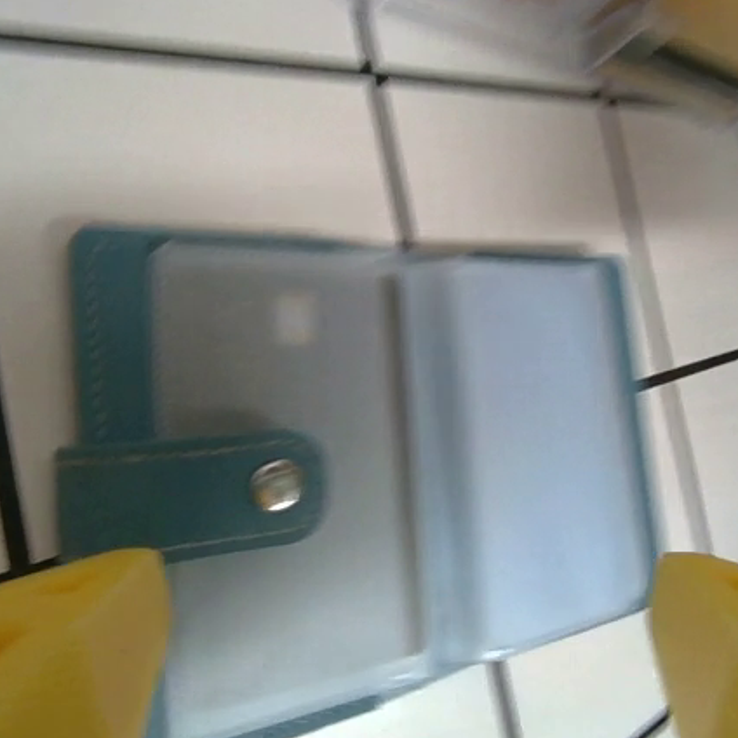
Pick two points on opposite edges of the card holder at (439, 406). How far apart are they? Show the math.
Physical size ≈ 10.2 cm
Edge pixels: (346, 715), (369, 247)
Apparent size = sqrt((369 - 346)^2 + (715 - 247)^2) = 469 px
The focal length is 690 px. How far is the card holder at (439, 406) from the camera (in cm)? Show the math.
Distance = focal length * physical size / apparent size = 690 * 10.2 / 469 = 15.0 cm
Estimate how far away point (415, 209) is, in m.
0.18
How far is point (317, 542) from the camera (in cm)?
14.0
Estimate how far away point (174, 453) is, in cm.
12.3
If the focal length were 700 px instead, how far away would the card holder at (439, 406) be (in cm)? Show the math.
Distance = focal length * physical size / apparent size = 700 * 10.2 / 469 = 15.2 cm
